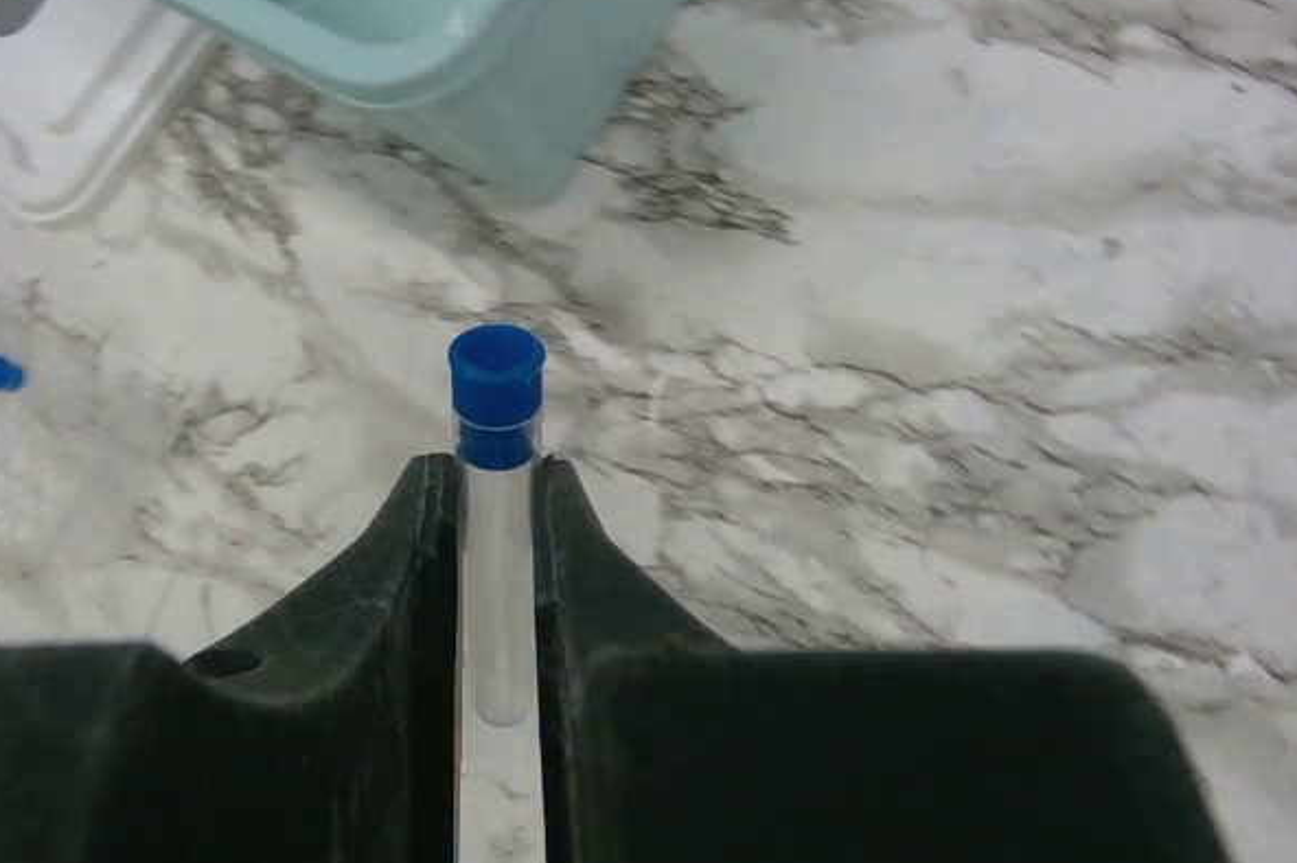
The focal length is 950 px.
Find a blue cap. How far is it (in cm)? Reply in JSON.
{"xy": [494, 353], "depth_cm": 12.8}
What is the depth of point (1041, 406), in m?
0.31
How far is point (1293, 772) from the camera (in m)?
0.27
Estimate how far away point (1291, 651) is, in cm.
27.4
